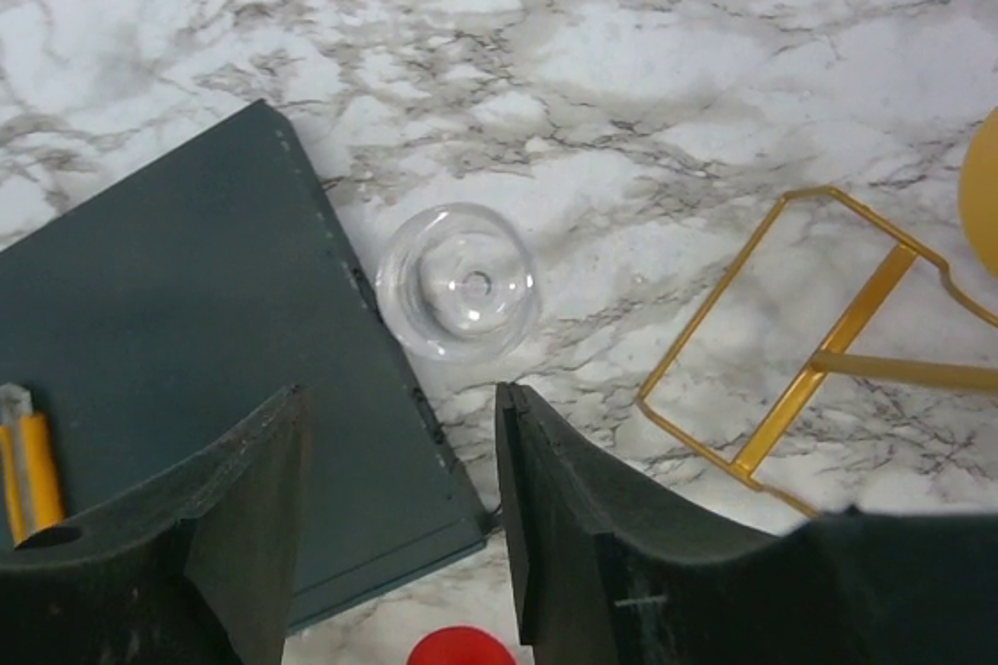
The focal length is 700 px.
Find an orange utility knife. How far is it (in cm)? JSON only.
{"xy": [32, 500], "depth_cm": 41.8}
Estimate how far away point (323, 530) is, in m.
0.41
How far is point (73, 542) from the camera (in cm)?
7.1
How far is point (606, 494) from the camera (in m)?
0.09
